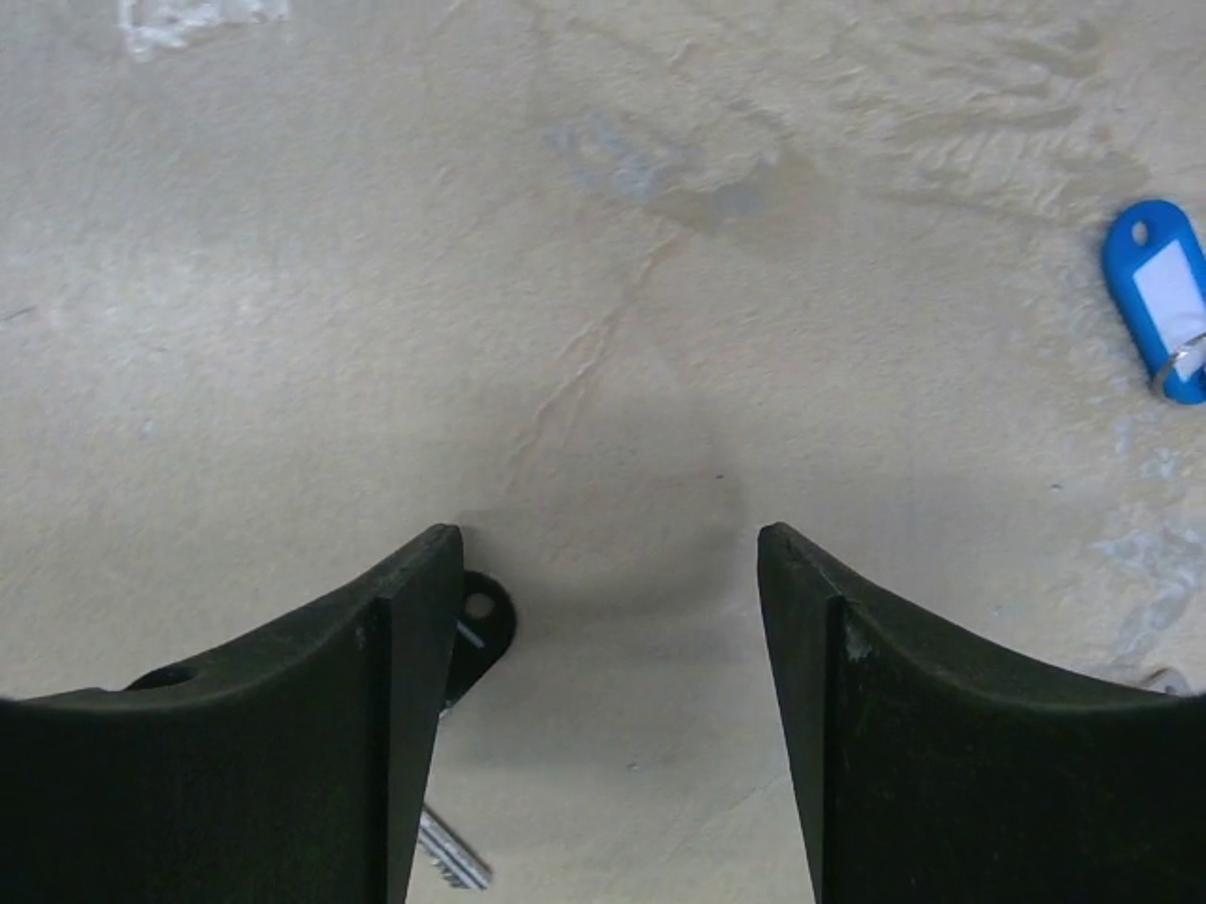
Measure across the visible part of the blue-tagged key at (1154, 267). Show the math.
True span ≈ 4.1 cm
Edges: (1154, 200), (1154, 390)
Span in the image = 390 - 200 = 190 px
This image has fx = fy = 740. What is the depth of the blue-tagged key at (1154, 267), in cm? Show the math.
Distance = focal length * true span / span in the image = 740 * 4.1 / 190 = 16.0 cm
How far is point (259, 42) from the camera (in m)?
0.130
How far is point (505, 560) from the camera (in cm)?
15.6
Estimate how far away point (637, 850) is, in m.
0.175
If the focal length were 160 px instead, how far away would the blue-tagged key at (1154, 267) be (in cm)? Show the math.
Distance = focal length * true span / span in the image = 160 * 4.1 / 190 = 3.5 cm
